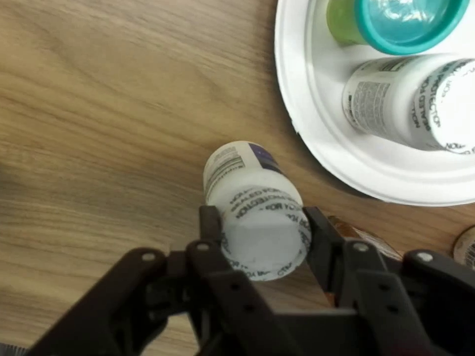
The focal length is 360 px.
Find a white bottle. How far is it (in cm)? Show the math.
Location: (424, 100)
Edge pixels: (421, 149), (431, 55)
Apparent size = sqrt((431 - 421)**2 + (149 - 55)**2) = 95 px
Actual size ~ 4.3 cm
Depth = focal length * actual size / apparent size = 360 * 4.3 / 95 = 16.3 cm
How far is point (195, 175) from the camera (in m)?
0.244
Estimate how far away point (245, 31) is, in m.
0.216
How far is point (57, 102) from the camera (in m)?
0.227
